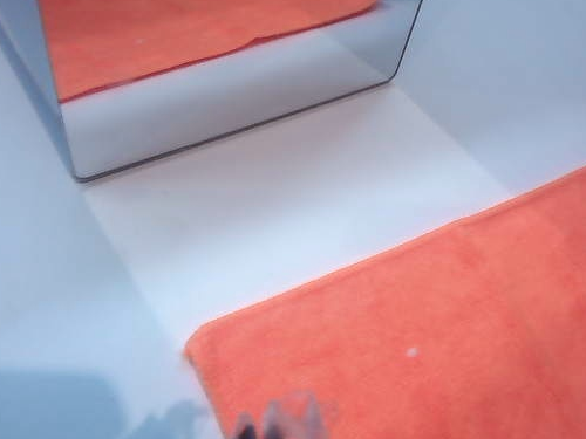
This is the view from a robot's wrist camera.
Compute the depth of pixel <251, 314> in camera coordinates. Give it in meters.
0.228
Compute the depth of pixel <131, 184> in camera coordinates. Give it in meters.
0.243
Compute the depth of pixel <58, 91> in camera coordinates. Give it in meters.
0.195
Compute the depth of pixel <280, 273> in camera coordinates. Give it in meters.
0.244
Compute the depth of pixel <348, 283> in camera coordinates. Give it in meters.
0.248
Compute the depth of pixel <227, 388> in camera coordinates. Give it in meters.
0.211
